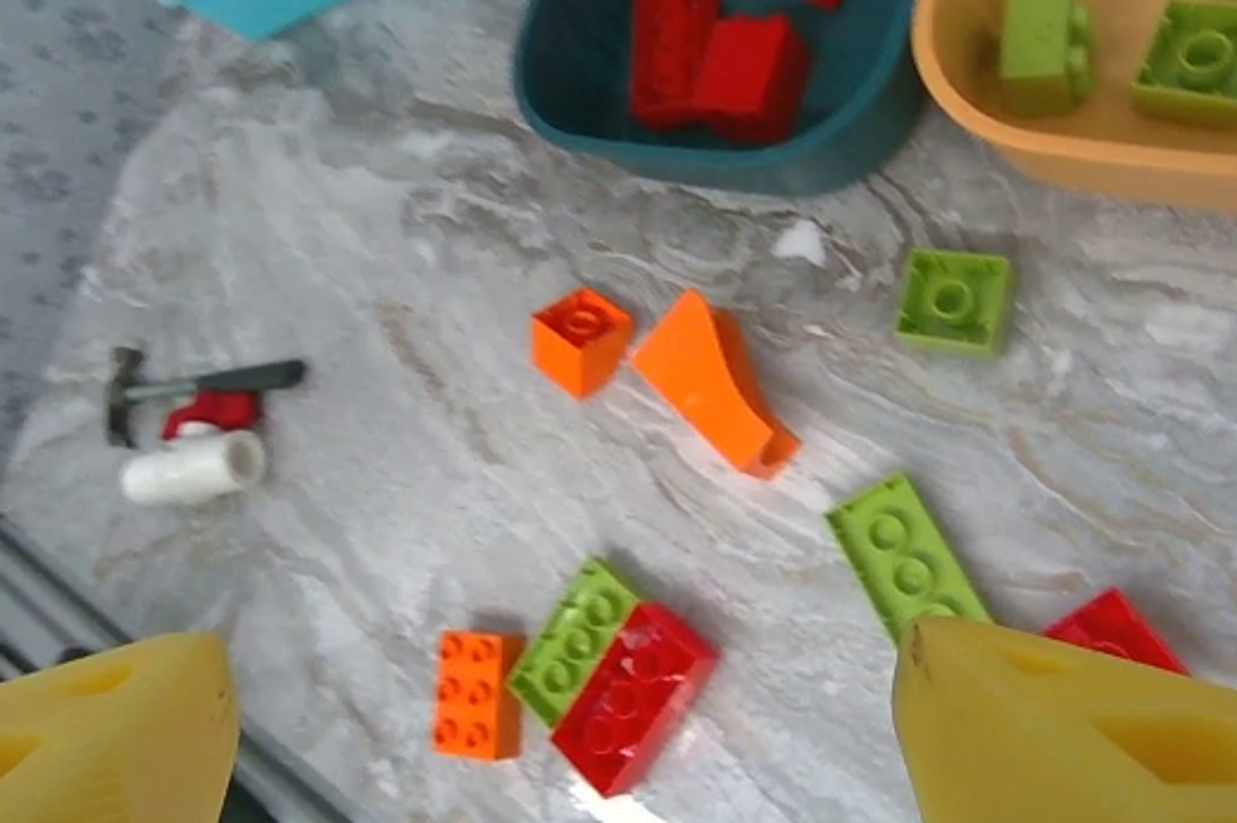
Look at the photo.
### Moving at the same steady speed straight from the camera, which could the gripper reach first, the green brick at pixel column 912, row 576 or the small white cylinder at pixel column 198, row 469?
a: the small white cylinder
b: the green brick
b

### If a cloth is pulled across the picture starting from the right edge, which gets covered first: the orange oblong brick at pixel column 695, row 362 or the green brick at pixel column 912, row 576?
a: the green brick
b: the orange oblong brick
a

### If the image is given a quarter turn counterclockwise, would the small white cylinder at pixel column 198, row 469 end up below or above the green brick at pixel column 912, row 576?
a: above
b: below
b

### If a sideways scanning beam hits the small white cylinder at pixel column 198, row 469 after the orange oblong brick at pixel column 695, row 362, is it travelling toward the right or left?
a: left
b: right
a

